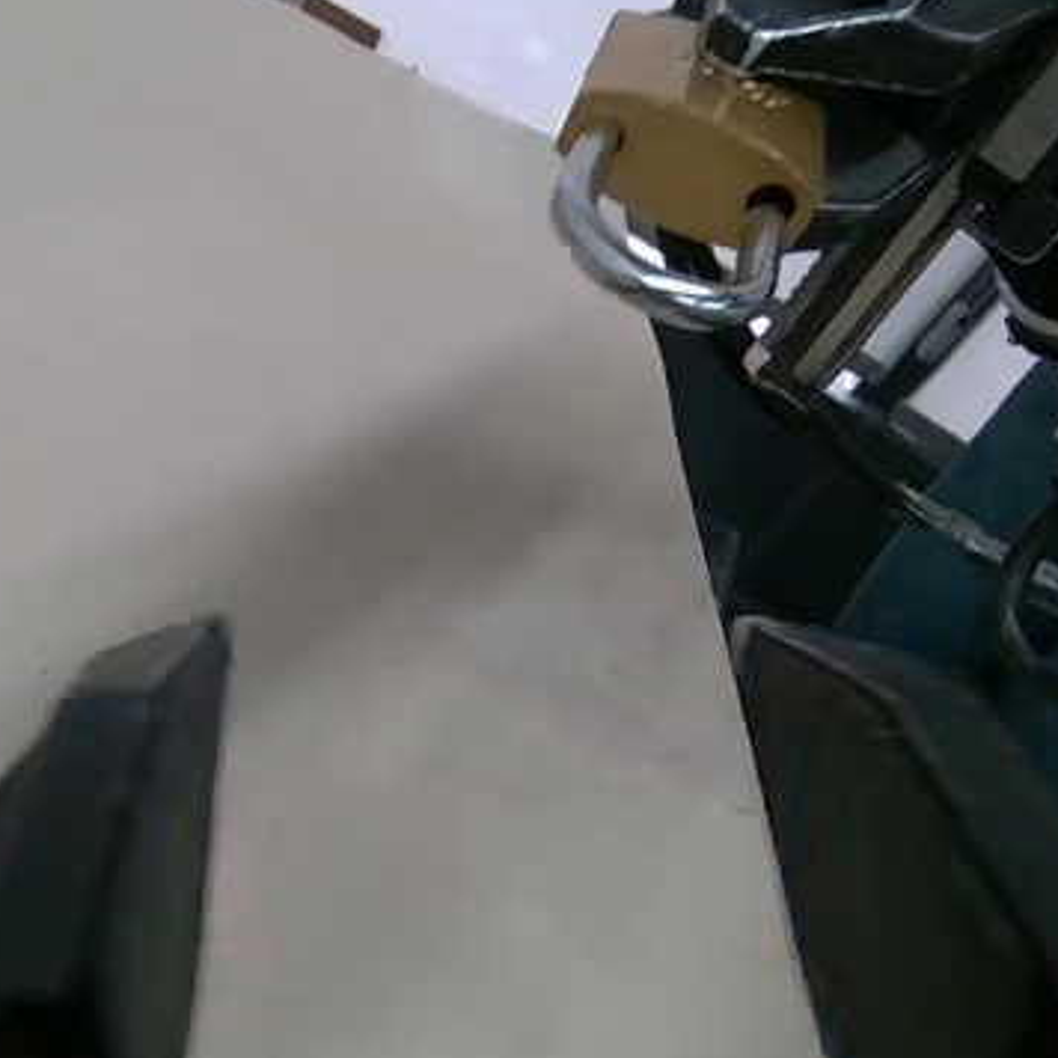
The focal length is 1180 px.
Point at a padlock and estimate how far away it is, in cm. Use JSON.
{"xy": [714, 147], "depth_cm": 11.3}
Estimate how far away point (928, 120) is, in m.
0.16
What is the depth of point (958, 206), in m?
0.17
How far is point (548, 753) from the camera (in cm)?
30.3
